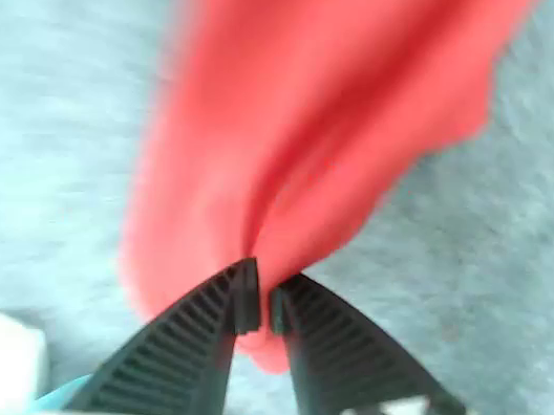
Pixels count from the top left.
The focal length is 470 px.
How far away from the viewer does the spot at column 73, row 321 sit?
Answer: 244 millimetres
Depth to the spot at column 350, row 343, please.
Answer: 99 millimetres
How far away does the spot at column 192, row 64 sit from the point where this was shot?
Answer: 194 millimetres
Between the spot at column 215, row 111 and the spot at column 82, row 172, which is further from where the shot was taken?
Answer: the spot at column 82, row 172
How distant is the spot at column 192, row 64 from the spot at column 215, row 111?
Answer: 22 millimetres
The spot at column 79, row 19: more than 100 millimetres from the lens or not?
Answer: yes
How much distance separates the camera from the spot at column 547, row 165?
Answer: 196 millimetres
